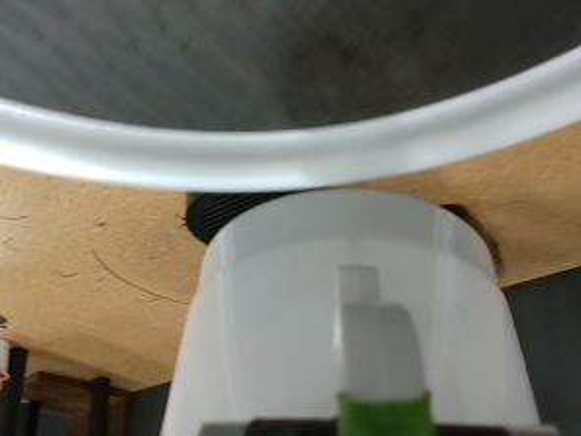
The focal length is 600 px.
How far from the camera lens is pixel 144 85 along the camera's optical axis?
160 mm

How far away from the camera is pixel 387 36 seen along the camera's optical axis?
0.479 feet

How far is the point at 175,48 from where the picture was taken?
15.0cm

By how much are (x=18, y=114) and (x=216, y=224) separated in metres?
0.342

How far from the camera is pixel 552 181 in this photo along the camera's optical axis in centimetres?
51.2

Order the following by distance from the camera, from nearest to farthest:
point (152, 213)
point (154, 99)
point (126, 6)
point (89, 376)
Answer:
point (126, 6)
point (154, 99)
point (152, 213)
point (89, 376)

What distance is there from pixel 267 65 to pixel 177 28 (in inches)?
0.95

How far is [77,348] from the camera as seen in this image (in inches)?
33.02

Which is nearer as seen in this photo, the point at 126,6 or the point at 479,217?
the point at 126,6

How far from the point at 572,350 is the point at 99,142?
1.967 ft

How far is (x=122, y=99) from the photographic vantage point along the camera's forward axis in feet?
0.539

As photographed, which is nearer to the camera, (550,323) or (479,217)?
(479,217)

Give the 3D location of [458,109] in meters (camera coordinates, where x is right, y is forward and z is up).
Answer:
(0.046, 0.162, 0.030)

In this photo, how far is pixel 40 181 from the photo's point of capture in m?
0.501

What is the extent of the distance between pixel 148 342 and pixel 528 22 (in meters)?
0.760

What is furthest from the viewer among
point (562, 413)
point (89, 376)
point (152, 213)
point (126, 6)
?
point (89, 376)

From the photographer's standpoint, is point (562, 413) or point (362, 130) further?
point (562, 413)

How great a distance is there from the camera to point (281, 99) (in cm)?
16.4

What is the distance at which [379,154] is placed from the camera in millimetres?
170

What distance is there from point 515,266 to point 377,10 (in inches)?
22.31

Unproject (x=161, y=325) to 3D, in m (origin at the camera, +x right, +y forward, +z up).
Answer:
(-0.164, 0.774, -0.136)

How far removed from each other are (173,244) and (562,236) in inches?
15.22

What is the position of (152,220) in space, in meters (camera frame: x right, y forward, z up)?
(-0.127, 0.556, -0.003)
